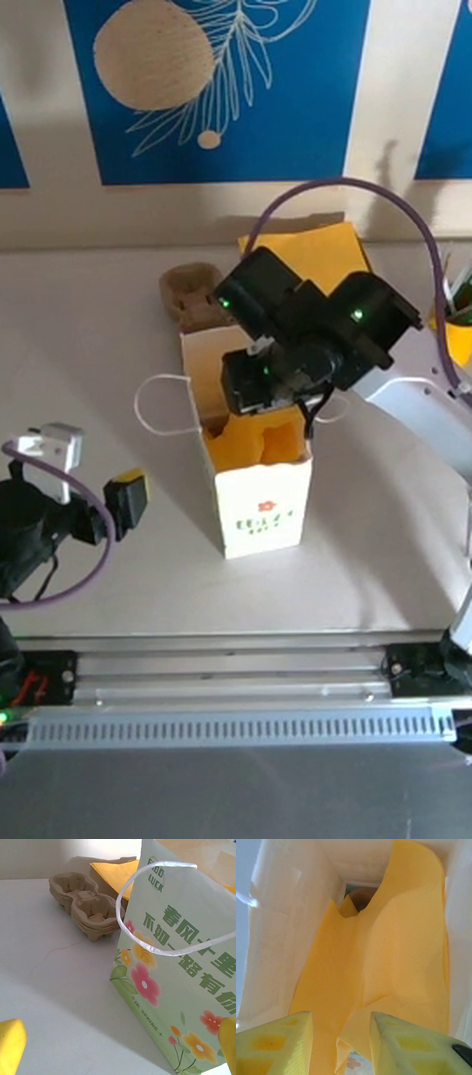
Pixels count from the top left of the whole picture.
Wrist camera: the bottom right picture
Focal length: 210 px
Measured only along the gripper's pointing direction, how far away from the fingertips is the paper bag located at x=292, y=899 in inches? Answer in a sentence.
The paper bag located at x=292, y=899 is 3.7 in ahead.
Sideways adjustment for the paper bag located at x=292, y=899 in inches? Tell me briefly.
From here, 1.5 in left.
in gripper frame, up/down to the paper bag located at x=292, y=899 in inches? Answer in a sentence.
It's 1.2 in up.
